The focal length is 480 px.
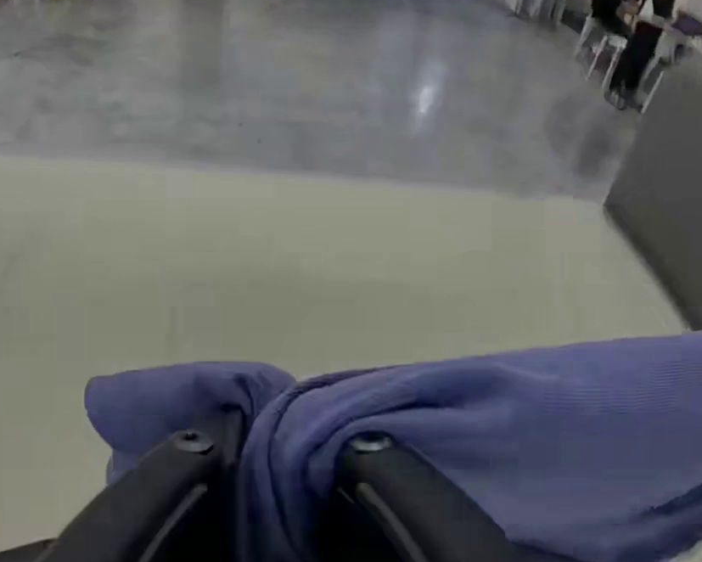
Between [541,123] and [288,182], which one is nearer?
[288,182]

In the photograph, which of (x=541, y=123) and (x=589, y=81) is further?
(x=589, y=81)

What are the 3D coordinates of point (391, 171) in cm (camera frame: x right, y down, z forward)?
(20.2, -51.6, 227.7)

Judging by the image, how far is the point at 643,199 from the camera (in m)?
1.12

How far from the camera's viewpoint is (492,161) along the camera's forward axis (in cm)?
258.7

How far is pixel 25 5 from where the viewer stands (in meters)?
3.06

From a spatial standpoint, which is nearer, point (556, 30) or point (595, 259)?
point (595, 259)

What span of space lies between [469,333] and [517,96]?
320.3 cm

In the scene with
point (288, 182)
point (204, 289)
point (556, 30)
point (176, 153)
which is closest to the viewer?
point (204, 289)

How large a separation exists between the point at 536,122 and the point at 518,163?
29.51 inches

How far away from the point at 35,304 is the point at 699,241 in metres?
1.36

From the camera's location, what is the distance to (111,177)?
0.95 meters

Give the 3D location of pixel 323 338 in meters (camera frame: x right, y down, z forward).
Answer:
(-0.043, 0.094, 0.790)

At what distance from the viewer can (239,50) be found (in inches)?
118.81

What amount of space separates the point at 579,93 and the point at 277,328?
415.9 centimetres

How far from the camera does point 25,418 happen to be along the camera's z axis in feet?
1.83

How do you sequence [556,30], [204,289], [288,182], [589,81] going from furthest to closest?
[556,30]
[589,81]
[288,182]
[204,289]

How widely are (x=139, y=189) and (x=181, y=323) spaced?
374 millimetres

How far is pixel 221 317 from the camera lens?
2.531ft

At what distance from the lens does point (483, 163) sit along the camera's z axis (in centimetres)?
254.7

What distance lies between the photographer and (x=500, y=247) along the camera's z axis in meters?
1.06

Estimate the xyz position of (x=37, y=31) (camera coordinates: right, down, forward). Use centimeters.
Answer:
(-227.6, -178.1, 268.6)

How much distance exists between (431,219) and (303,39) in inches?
116.52
